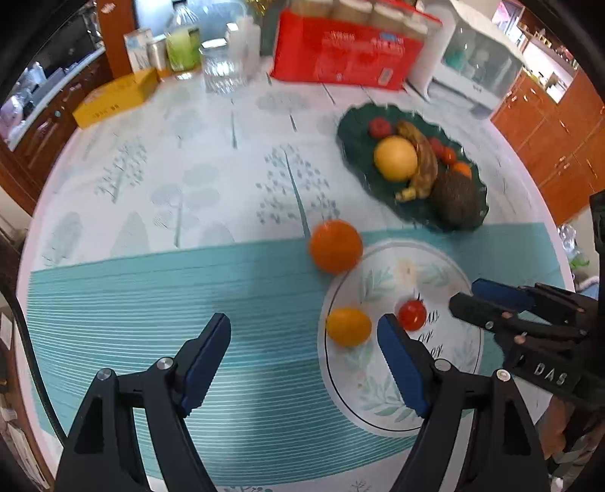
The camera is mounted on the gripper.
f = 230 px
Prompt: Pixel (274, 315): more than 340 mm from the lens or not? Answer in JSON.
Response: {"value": false}

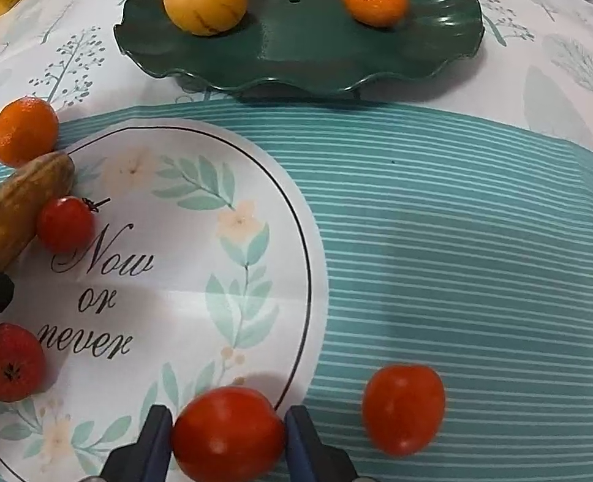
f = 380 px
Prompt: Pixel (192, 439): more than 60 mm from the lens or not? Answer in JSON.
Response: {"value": true}

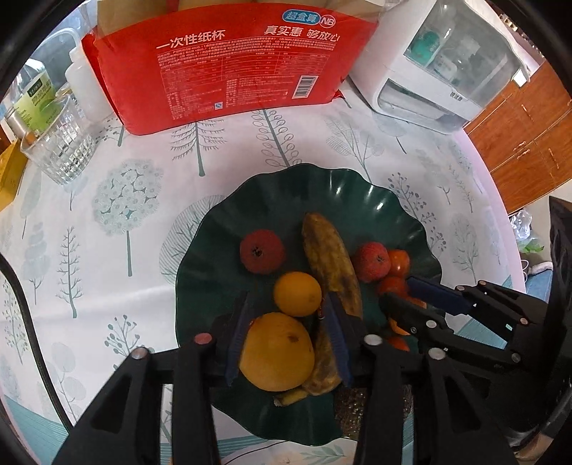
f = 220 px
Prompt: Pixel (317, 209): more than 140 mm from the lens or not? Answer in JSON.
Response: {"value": true}

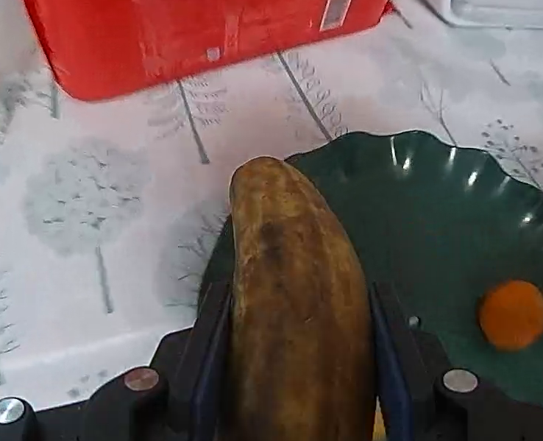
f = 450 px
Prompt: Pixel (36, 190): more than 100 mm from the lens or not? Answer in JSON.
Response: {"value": true}

